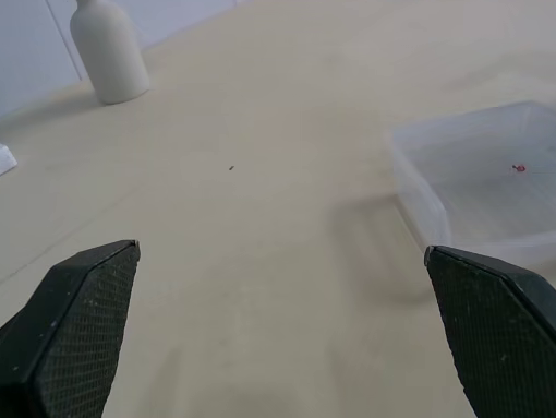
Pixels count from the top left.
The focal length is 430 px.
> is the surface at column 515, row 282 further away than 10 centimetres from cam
no
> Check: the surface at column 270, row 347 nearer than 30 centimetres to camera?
yes
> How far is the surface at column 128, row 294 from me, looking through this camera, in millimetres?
93 millimetres or so.
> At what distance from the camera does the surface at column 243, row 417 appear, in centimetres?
That's 19.0 centimetres.
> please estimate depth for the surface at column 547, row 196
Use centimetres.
About 27.5 centimetres from the camera.
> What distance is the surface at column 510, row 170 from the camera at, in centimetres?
30.4 centimetres or so.
